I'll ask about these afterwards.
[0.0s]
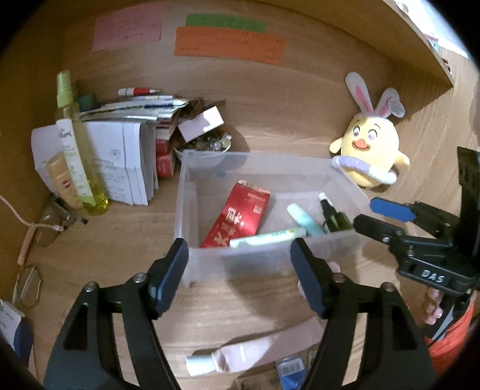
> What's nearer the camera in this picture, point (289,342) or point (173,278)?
Point (173,278)
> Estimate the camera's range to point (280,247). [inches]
6.0 inches
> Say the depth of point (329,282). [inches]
2.7 inches
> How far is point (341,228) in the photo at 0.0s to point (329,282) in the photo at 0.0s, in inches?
7.9 inches
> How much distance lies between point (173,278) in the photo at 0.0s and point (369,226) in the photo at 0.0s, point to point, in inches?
6.4 inches
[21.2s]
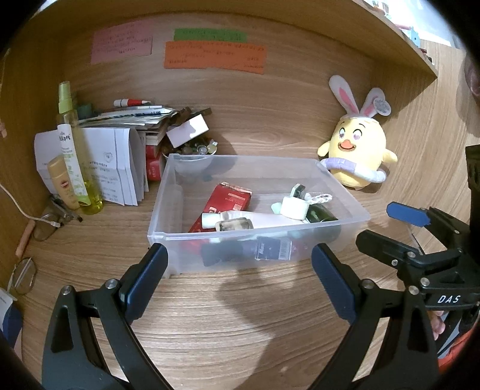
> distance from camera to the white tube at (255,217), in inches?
9.7 inches
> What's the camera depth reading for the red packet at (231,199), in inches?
10.7 inches
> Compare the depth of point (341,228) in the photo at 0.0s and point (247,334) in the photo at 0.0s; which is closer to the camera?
Point (247,334) in the photo at 0.0s
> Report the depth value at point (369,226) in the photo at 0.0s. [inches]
5.4 inches
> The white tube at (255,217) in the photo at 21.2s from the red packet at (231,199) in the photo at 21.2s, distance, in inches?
1.9 inches
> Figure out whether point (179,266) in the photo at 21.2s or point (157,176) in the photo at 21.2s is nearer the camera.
Point (179,266) in the photo at 21.2s
